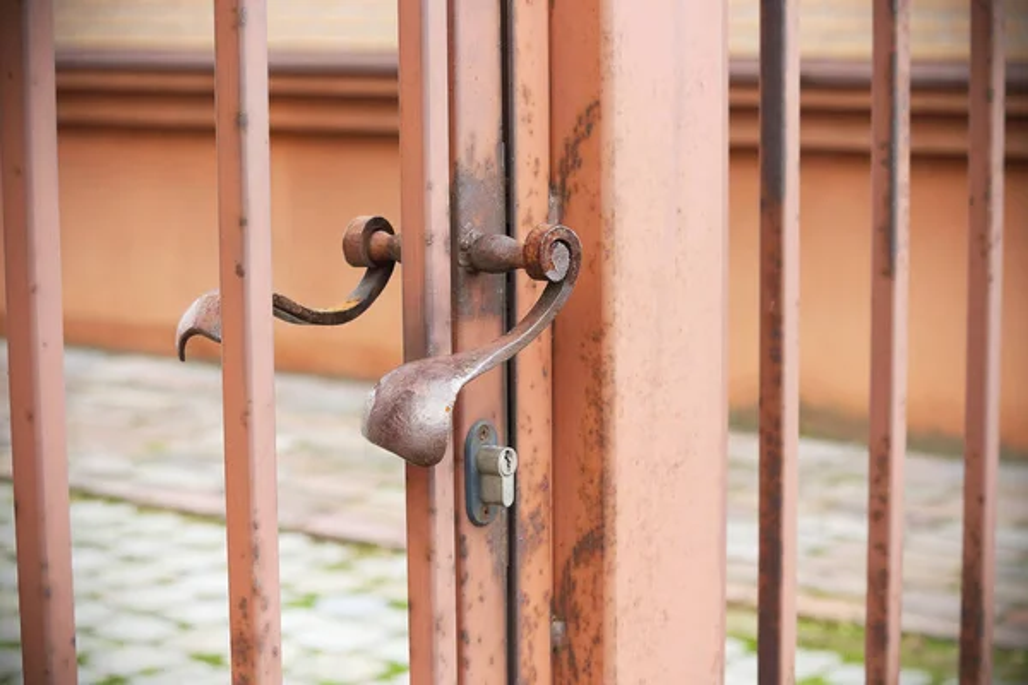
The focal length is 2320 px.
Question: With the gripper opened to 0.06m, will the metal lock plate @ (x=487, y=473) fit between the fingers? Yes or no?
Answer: yes

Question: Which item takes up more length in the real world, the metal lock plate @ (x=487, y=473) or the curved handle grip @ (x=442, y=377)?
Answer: the curved handle grip

